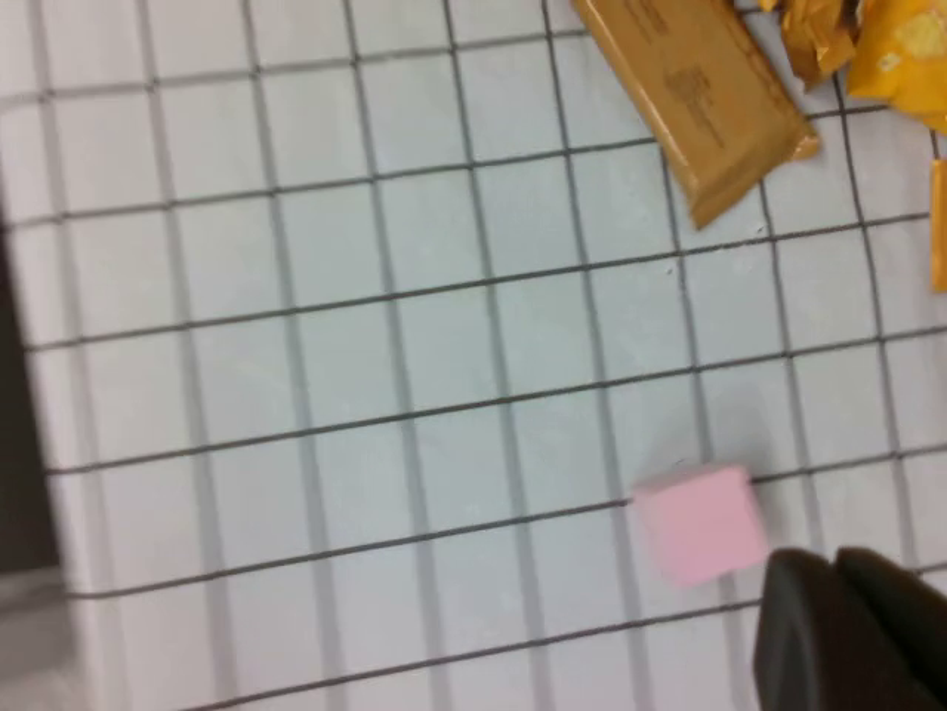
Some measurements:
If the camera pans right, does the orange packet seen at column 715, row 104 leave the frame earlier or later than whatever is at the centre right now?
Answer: later
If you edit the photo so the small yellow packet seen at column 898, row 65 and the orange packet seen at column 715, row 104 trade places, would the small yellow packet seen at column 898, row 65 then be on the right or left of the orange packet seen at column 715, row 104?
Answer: left
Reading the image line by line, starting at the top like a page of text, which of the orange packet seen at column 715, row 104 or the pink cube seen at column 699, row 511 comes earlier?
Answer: the orange packet
